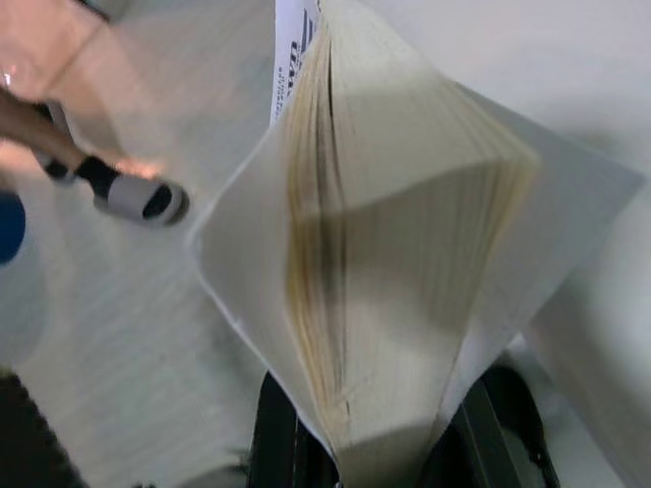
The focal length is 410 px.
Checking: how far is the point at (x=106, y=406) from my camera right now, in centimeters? 91.7 cm
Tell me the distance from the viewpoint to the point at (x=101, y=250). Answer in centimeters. 94.4 cm
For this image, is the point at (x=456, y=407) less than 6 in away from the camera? Yep
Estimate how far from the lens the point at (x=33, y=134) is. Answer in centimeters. 88.8 cm
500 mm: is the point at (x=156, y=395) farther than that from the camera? Yep
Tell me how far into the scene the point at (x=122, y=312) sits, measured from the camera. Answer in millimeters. 912 mm
